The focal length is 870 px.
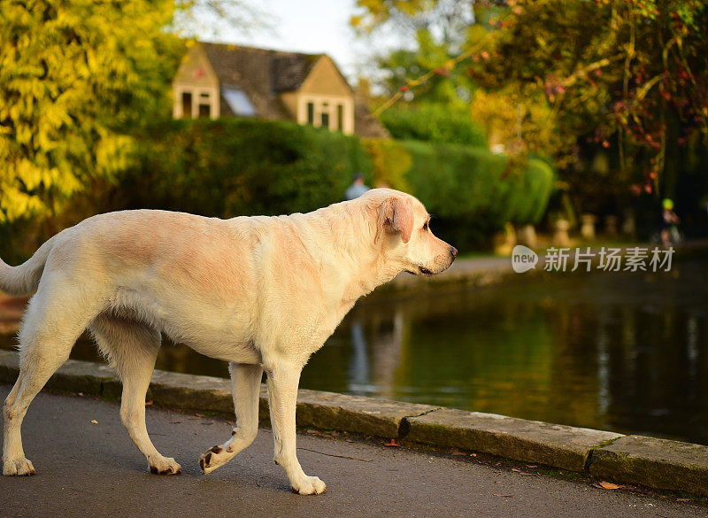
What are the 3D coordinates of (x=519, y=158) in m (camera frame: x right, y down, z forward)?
(1.60, -0.96, 8.38)

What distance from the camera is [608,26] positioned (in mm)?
7262

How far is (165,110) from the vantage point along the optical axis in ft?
75.6

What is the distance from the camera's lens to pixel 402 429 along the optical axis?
18.5 ft

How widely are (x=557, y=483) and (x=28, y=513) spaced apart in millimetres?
2784

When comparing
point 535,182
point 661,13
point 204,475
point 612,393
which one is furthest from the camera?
point 535,182

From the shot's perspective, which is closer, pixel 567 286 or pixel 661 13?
pixel 661 13

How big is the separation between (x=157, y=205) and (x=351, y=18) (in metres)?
11.2

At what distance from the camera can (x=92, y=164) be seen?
1537 cm

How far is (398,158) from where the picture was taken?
25812 mm

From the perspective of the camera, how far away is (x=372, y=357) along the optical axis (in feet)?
36.1

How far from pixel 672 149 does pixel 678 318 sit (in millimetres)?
4093

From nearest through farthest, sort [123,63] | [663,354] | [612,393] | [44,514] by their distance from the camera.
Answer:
[44,514] → [612,393] → [663,354] → [123,63]

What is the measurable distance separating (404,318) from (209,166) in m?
7.99

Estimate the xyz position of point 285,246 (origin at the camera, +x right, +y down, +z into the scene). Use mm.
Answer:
(-373, -67, 4715)

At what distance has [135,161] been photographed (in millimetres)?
19422

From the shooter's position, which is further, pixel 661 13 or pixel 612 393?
pixel 612 393

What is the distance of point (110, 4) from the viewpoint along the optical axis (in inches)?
527

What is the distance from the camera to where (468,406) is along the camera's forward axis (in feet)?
26.3

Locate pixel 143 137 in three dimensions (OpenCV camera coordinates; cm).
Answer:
(-510, -294, 2106)

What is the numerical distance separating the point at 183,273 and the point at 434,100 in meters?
52.1

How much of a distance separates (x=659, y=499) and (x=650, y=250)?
94.4 ft

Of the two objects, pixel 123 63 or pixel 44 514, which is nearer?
pixel 44 514
